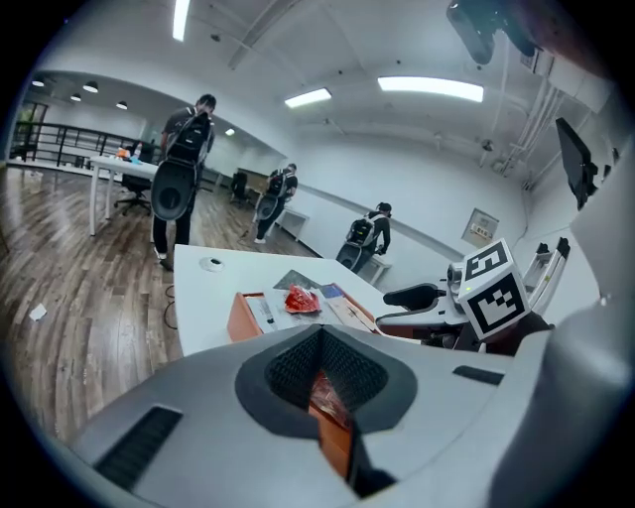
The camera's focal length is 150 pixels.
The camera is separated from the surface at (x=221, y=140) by 4.01 metres.
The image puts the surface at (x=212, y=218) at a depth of 2.59 metres.
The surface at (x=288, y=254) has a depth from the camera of 2.84 metres.
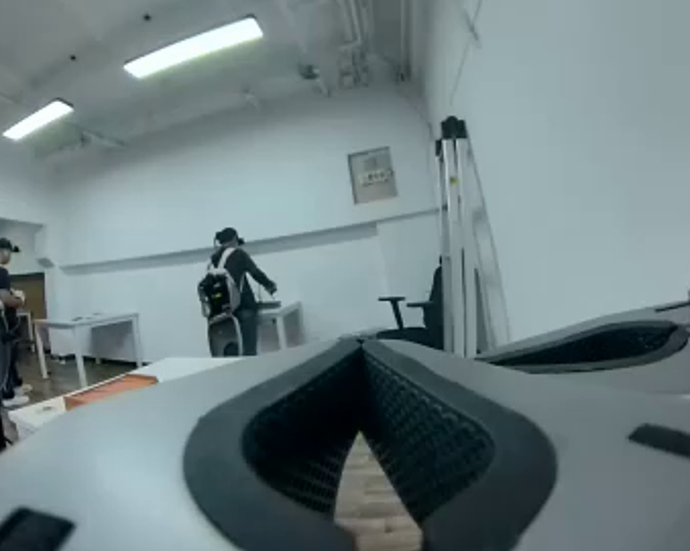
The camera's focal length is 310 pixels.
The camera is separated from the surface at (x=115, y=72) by 2.40 metres.
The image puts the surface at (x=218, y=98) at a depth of 2.98 metres.
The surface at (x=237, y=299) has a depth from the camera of 2.74 metres.
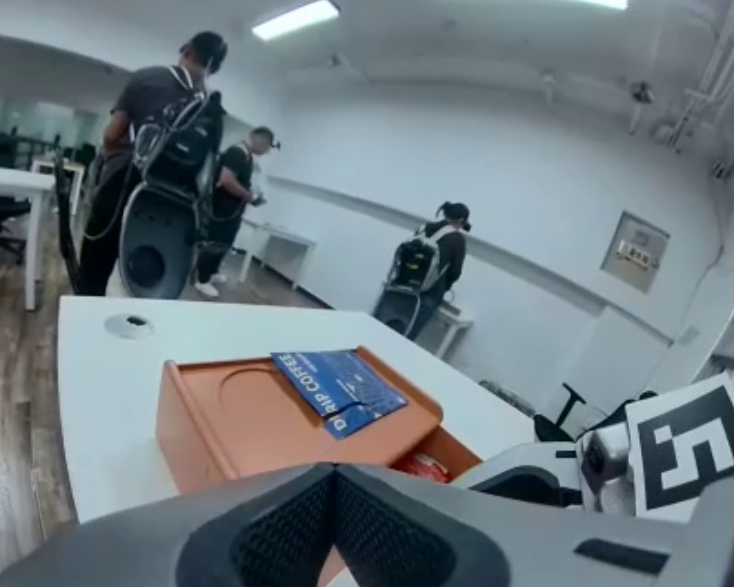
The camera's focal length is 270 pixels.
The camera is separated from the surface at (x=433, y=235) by 2.15 metres.
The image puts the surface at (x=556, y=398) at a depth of 2.18 metres.
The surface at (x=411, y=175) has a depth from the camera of 3.06 metres.
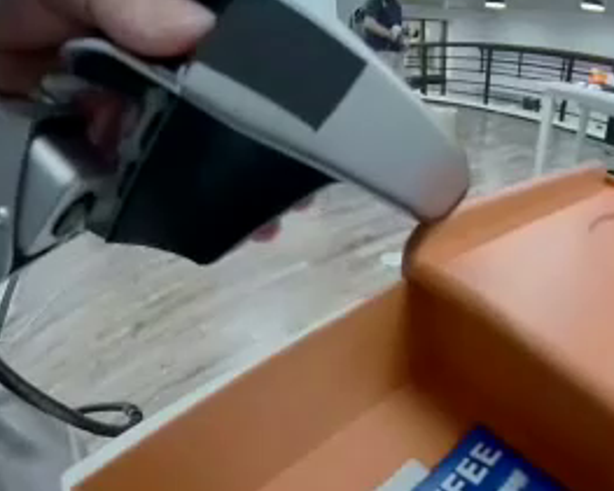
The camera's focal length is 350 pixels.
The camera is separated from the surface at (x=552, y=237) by 0.12 metres.
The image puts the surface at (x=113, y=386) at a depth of 1.36 metres.
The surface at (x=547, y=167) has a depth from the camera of 2.50 metres.
